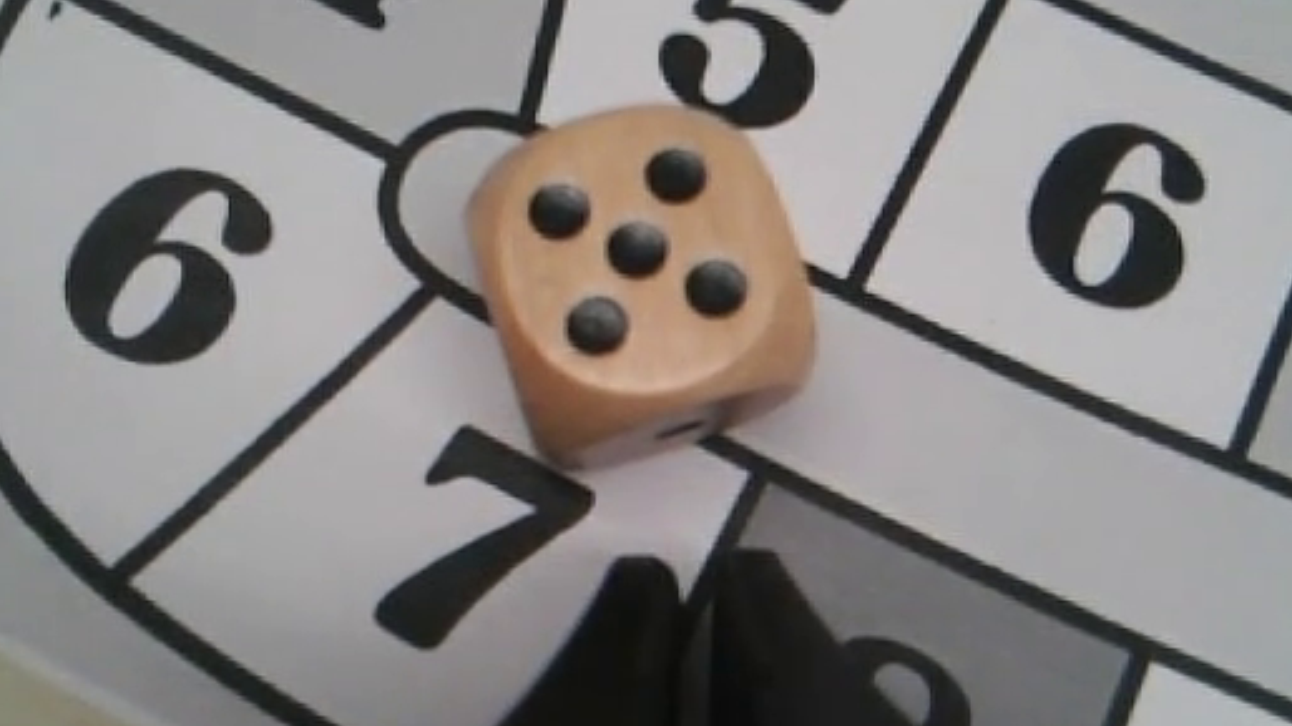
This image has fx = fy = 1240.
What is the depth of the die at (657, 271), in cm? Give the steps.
Real span ~ 2.9 cm
Edges: (493, 325), (791, 228)
Span in the image = sqrt((791 - 493)**2 + (325 - 228)**2) = 313 px
Depth = focal length * real span / span in the image = 1240 * 2.9 / 313 = 11.5 cm
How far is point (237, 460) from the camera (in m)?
0.135
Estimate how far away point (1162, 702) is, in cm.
13.4
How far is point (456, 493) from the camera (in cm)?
13.5
